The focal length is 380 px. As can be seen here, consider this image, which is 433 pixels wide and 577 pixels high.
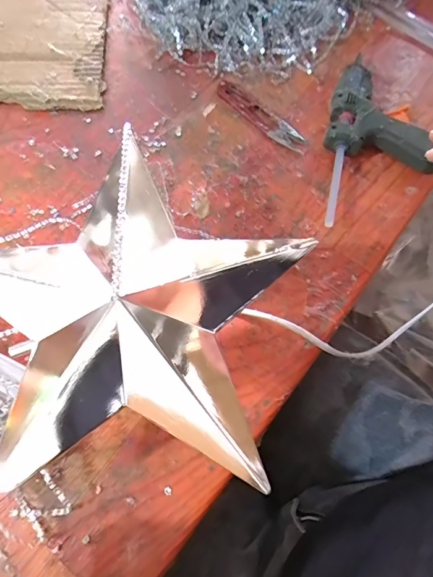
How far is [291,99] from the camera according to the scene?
0.393 m

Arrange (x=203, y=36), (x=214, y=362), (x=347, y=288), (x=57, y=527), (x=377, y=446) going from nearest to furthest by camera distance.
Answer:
1. (x=214, y=362)
2. (x=57, y=527)
3. (x=347, y=288)
4. (x=377, y=446)
5. (x=203, y=36)

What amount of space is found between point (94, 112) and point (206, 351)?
30.3cm

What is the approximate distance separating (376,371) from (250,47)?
376 mm

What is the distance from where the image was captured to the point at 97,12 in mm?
450

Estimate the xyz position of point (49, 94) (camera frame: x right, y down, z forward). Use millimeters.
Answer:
(-175, -204, 400)

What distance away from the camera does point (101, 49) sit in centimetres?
42.7

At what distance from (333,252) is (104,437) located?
244 mm

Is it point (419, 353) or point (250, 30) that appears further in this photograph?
point (419, 353)

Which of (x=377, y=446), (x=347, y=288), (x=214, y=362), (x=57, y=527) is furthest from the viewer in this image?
(x=377, y=446)

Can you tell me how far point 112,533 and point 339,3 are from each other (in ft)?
1.869

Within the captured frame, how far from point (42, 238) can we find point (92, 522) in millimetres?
236

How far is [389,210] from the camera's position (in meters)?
0.359

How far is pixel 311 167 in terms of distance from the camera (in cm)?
37.4

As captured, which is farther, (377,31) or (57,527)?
(377,31)

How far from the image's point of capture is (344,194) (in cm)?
36.3

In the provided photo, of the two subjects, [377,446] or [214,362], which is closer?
[214,362]

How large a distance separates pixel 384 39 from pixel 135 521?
53.5 cm

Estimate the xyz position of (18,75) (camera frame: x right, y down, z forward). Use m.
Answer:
(-0.212, -0.228, 0.406)

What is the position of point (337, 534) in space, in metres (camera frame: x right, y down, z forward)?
(0.093, 0.190, 0.294)

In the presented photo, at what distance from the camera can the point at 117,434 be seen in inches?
11.43

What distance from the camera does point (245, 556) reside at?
345 mm

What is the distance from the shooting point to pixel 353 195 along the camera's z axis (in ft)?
1.194
